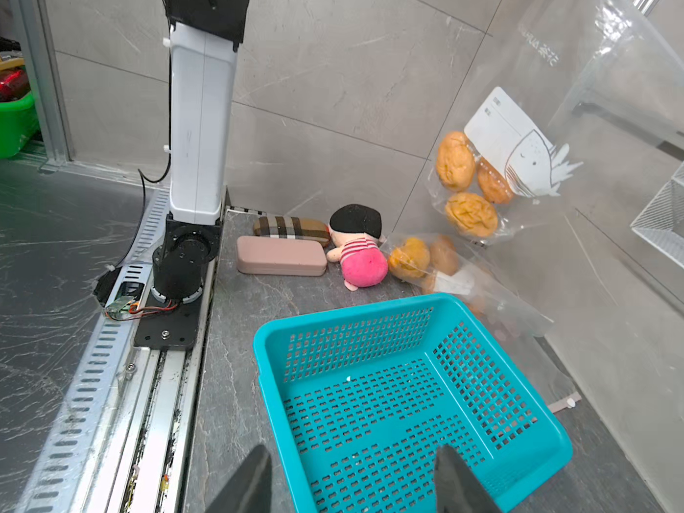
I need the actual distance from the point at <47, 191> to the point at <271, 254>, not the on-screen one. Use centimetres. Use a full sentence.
The distance from the point at <47, 191> to the point at <271, 254> is 38 cm.
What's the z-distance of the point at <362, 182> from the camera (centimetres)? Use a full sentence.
Along the camera's viewing axis, the point at <362, 182> is 81 cm out.
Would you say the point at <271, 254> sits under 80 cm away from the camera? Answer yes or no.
yes
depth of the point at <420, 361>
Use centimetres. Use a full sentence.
The point at <420, 361> appears at a camera distance of 55 cm.
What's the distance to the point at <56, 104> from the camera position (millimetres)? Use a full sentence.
The point at <56, 104> is at a depth of 603 mm.
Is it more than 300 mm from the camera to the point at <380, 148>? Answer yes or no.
yes
